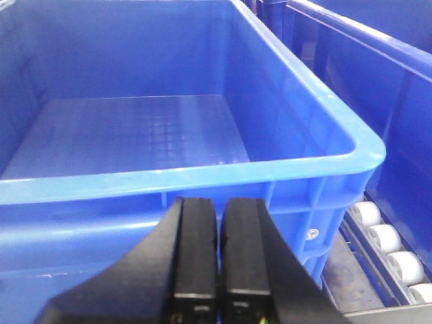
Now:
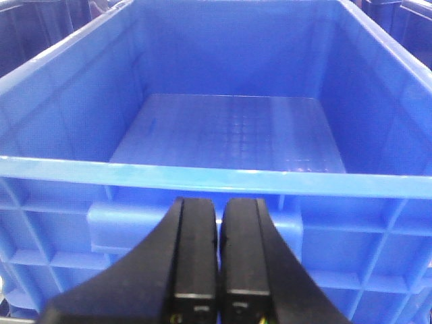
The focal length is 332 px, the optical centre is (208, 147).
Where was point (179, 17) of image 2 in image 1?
[71, 17]
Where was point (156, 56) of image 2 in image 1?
[51, 59]
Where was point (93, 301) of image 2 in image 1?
on the gripper
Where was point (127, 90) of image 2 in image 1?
[18, 98]
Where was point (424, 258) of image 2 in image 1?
[303, 231]
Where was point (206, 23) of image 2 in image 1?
[102, 24]
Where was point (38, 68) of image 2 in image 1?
out of view
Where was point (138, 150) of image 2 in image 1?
[35, 163]
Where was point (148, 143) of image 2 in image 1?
[48, 154]
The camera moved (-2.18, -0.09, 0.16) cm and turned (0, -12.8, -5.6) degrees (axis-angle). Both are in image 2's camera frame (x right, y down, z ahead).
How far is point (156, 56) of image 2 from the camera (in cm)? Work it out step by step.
In image 1: (51, 59)
Lens distortion: small
Without the rotation = (51, 59) rotated by (0, 12.8, 5.6) degrees = (143, 55)
Shift in x = 143 − 156 = -13 px
Pixels from centre = 143 − 208 = -65 px
Depth = (focal length × move right − pixels from centre × move ahead) / shift = (332 × (-2.18) − (-65) × 0.16) / (-13) = (-723.76 − (-10.4)) / (-13) = -713.36 / (-13) = 54.9 cm
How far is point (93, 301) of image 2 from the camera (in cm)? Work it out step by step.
In image 1: it moves with the camera, so can't triangulate
Depth ≈ 5.9 cm
